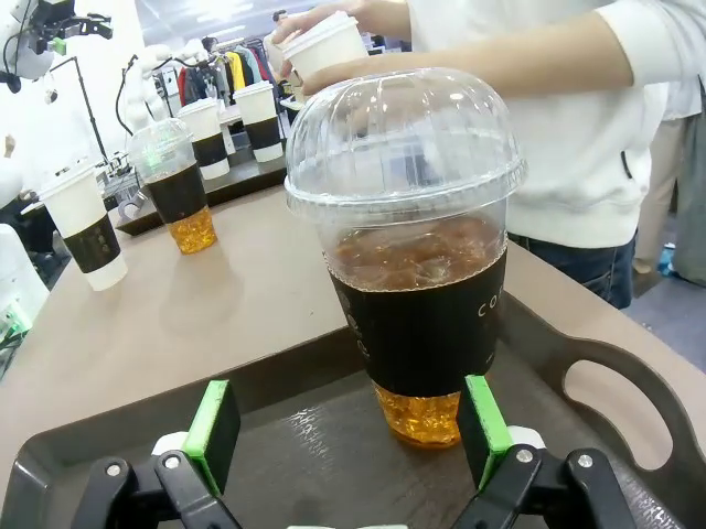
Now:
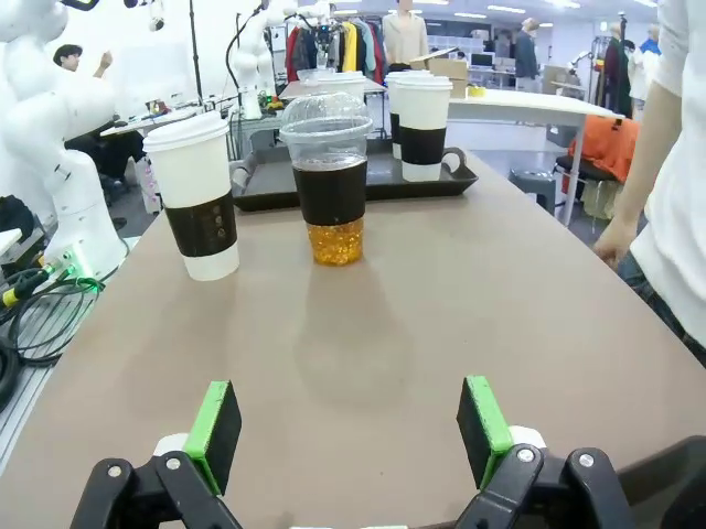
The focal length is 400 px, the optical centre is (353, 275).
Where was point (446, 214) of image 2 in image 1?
hidden
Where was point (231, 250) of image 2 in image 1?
[118, 261]
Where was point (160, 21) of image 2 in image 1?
[54, 92]
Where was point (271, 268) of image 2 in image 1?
[151, 267]
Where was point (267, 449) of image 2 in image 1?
[138, 373]
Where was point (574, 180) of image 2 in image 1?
hidden
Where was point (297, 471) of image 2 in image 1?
[155, 380]
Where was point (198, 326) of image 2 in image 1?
[98, 318]
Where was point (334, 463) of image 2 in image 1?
[179, 369]
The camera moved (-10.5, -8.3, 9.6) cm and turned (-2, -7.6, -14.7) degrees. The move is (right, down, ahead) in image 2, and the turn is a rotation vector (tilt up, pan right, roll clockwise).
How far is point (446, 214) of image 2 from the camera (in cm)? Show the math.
In image 1: hidden, so can't triangulate
Depth by eye ≈ 53.6 cm
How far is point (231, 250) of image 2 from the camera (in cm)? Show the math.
In image 1: (118, 261)
Lens distortion: too large to triangulate
Depth by eye ≈ 41.6 cm
